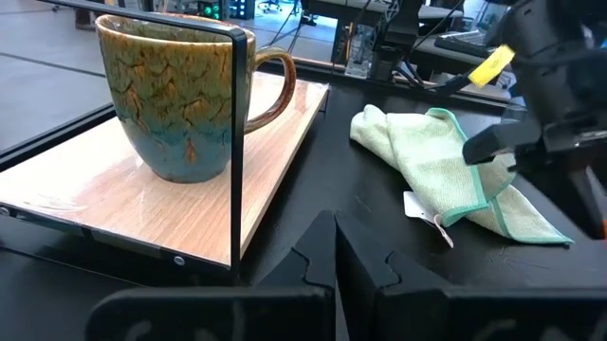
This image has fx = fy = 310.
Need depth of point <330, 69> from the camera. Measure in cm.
74.4 cm
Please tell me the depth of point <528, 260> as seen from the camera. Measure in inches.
11.5 in
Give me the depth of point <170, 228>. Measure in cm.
20.7 cm
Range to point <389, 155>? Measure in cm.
40.1 cm
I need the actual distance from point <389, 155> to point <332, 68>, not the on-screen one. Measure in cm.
42.2 cm
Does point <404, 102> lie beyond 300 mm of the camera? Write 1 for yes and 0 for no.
1
